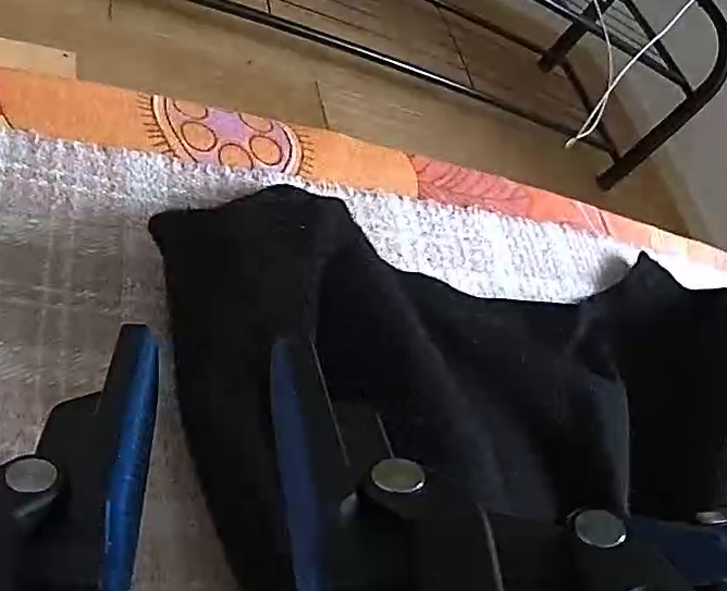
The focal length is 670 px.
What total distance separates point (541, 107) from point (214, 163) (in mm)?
1084

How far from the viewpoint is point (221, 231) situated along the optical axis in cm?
14.6

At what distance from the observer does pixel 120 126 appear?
0.179 m

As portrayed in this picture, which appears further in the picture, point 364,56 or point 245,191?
point 364,56

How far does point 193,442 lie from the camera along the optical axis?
0.138 m

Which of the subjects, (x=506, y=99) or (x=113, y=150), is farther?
(x=506, y=99)

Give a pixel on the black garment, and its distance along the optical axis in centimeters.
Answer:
(424, 362), 15.7 centimeters

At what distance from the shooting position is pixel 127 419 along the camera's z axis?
0.086m

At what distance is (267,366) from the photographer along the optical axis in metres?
0.139

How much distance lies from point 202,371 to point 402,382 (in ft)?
0.149

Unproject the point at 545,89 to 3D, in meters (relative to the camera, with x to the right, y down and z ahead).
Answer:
(0.366, -0.378, 1.219)

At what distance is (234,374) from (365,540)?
0.224ft

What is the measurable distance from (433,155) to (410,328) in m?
0.761

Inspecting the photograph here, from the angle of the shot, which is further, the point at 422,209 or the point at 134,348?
the point at 422,209

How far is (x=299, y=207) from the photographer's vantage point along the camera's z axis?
6.06 inches

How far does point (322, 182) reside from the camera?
0.708 feet

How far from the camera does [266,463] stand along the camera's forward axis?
0.443 feet

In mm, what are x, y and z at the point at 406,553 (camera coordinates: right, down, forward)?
(6, 30, 75)
